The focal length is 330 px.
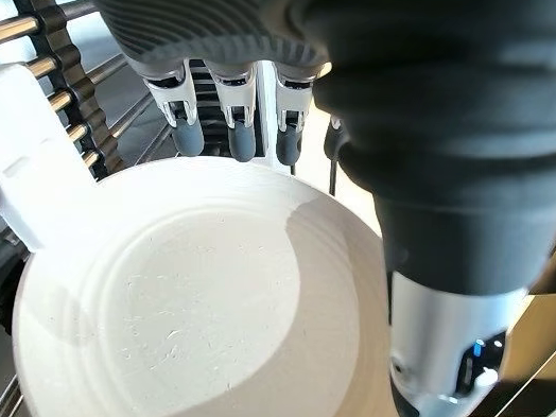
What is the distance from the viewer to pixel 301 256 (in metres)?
0.221

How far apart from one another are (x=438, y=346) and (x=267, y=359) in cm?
12.7

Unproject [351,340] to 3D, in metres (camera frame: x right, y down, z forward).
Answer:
(0.043, 0.077, 0.193)

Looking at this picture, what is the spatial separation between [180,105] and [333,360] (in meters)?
0.156

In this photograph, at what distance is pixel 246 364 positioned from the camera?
172 millimetres

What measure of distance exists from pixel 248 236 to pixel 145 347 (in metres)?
0.091

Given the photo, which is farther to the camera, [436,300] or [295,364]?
[295,364]

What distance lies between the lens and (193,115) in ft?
0.561

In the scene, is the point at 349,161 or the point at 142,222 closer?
the point at 349,161

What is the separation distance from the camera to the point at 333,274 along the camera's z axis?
0.712 feet

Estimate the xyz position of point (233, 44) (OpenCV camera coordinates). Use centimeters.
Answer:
(-1.1, -3.9, 8.1)

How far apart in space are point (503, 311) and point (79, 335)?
6.84 inches

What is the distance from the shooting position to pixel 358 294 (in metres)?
0.211

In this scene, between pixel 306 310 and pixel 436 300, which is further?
pixel 306 310

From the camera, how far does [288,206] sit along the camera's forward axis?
0.237m

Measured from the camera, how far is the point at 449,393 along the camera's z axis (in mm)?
72

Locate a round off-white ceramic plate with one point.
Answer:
[205, 320]

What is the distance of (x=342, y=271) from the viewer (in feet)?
0.717
